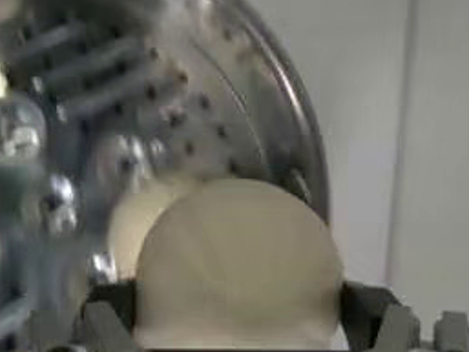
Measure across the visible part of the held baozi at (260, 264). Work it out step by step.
Real size ≈ 8.0 cm
Edge pixels: (134, 264), (340, 264)
Size in the image = 340 - 134 = 206 px
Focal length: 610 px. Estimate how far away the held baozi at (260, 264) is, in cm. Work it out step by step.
Distance = focal length · real size / size in the image = 610 · 8.0 / 206 = 23.7 cm
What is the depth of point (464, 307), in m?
0.473
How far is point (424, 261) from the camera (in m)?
0.539
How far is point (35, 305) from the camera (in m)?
0.347
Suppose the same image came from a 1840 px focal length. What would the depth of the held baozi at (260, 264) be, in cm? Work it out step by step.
Distance = focal length · real size / size in the image = 1840 · 8.0 / 206 = 71.5 cm
